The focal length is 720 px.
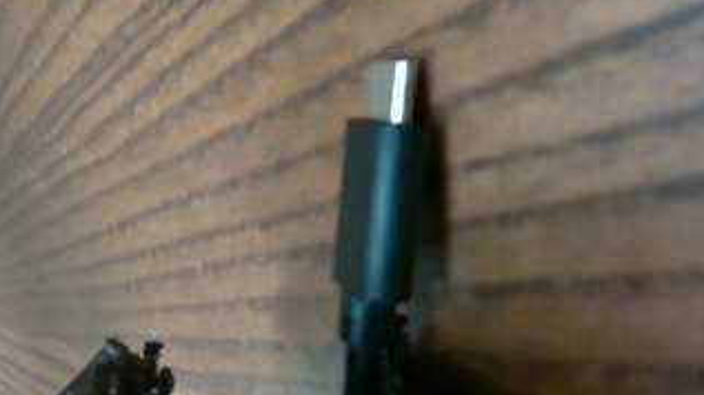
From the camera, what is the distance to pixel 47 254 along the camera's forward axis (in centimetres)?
19.7

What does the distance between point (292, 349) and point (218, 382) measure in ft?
0.096

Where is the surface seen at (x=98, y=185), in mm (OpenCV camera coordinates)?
(-58, -3, 160)

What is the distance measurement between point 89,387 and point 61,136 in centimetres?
10.8

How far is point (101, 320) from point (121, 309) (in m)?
0.014

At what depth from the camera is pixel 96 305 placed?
7.03 inches

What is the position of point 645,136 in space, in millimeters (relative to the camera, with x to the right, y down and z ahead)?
(27, -6, 69)

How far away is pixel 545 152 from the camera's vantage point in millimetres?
76

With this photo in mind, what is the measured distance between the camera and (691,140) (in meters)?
0.066

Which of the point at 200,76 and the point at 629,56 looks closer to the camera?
the point at 629,56

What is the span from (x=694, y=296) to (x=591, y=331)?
1.2 centimetres

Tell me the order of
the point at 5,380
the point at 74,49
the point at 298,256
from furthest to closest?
1. the point at 5,380
2. the point at 74,49
3. the point at 298,256

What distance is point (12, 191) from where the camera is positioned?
20.8 cm

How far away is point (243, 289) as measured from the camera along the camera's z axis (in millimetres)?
126

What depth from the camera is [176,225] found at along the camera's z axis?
5.42 inches

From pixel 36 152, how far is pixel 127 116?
0.189 feet

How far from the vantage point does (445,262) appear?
0.296 feet

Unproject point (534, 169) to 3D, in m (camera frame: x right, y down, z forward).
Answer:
(0.019, -0.003, 0.078)

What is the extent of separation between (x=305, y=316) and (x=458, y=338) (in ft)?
0.099

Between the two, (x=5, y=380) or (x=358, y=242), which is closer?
(x=358, y=242)

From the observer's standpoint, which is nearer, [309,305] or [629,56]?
[629,56]

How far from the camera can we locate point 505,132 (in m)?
0.079

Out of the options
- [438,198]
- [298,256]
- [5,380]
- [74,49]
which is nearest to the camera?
[438,198]
